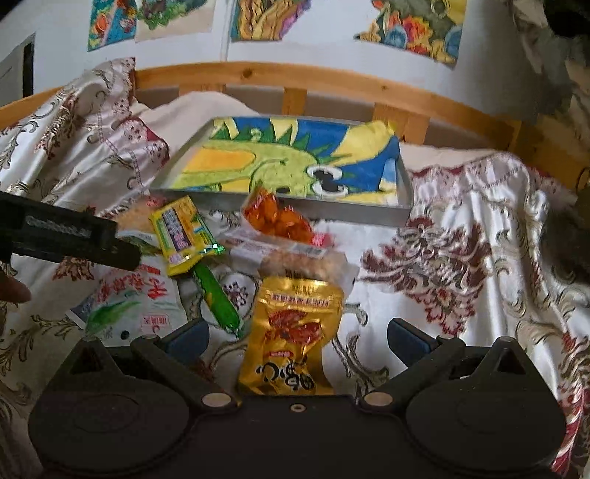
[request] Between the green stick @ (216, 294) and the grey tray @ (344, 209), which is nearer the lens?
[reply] The green stick, I think.
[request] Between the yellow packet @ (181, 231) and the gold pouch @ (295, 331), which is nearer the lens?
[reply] The gold pouch, I think.
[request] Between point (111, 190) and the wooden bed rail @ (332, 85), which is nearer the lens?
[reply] Point (111, 190), I think.
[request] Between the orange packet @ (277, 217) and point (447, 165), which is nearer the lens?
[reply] The orange packet @ (277, 217), I think.
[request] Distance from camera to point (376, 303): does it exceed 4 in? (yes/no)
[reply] yes
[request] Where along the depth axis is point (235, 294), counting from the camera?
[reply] Estimated at 0.240 m.
